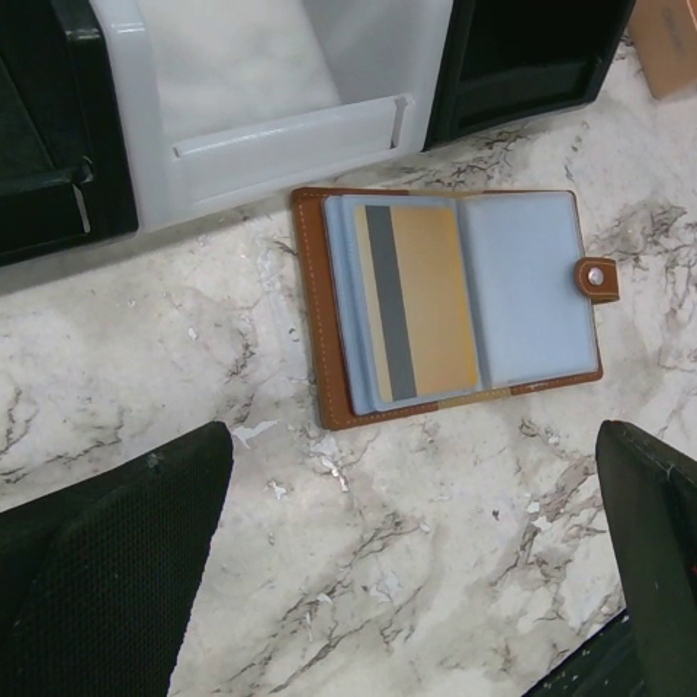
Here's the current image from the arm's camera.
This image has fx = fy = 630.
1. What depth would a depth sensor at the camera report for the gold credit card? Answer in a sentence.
The distance between the camera and the gold credit card comes out to 28.4 cm.
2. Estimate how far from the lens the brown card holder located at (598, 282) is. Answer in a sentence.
In this image, the depth of the brown card holder is roughly 32.8 cm.
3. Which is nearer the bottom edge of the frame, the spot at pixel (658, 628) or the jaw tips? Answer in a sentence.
The spot at pixel (658, 628) is nearer the bottom of the frame than the jaw tips.
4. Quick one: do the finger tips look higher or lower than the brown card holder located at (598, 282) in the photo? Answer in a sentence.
In the photo, the finger tips appear lower than the brown card holder located at (598, 282).
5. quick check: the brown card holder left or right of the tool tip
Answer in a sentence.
To bring the tool in line with the brown card holder, nudge it right.
